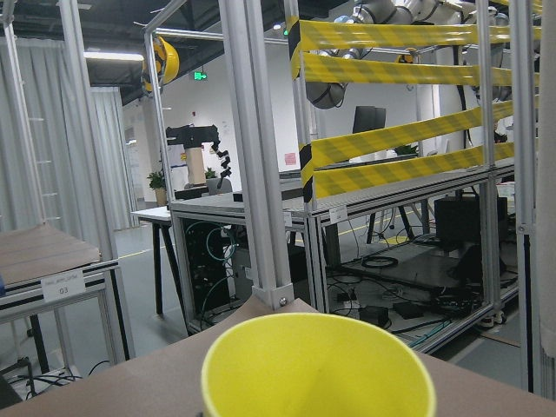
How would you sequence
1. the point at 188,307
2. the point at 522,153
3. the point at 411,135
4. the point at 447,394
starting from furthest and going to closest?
the point at 188,307 → the point at 411,135 → the point at 522,153 → the point at 447,394

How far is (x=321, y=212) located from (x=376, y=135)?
0.412 meters

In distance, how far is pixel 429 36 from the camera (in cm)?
166.9

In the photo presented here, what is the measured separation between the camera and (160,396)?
0.981 feet

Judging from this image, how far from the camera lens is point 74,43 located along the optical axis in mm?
847

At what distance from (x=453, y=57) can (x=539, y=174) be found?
4.617 feet

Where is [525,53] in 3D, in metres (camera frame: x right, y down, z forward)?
(0.452, -0.287, 0.735)

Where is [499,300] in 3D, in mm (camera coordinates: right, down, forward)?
(1144, 466, 2085)

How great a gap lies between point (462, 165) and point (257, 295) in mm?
1724

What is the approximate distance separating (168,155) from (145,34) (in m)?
0.623

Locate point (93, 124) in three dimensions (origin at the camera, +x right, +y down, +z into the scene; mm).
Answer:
(-407, -188, 887)

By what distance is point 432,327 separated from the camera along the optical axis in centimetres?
189.1

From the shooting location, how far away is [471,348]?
73.91 inches

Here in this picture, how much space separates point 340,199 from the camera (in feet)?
4.668

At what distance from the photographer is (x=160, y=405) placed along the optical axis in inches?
11.36

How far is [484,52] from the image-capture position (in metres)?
1.870

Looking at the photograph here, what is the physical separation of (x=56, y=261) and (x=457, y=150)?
167.0 cm

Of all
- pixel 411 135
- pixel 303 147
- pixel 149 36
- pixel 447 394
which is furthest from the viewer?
pixel 149 36

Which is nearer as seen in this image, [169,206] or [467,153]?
[467,153]

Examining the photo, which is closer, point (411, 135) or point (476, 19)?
point (411, 135)

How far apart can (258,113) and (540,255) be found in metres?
0.639

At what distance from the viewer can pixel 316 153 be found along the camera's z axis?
4.338ft

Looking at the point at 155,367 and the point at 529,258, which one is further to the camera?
the point at 529,258
